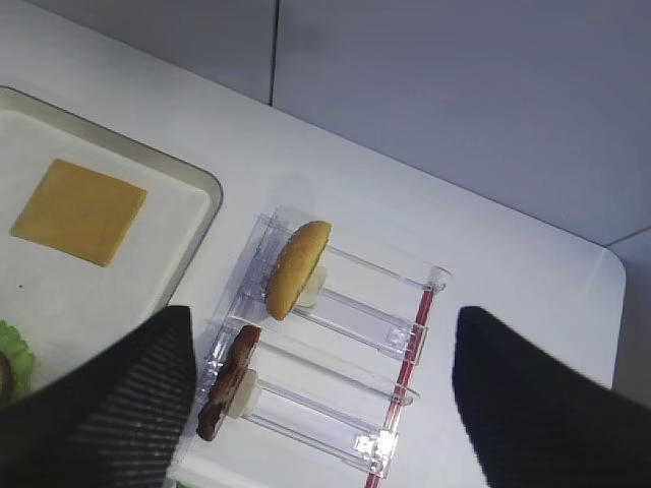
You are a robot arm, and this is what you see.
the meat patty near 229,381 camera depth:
35 centimetres.
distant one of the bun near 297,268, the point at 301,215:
The point at 301,215.
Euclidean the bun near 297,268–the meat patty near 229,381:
10 centimetres.
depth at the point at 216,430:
36 centimetres.
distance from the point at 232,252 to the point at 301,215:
8 centimetres.
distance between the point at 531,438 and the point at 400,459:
40 centimetres.
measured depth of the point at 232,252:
49 centimetres.
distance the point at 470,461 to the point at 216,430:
24 centimetres.
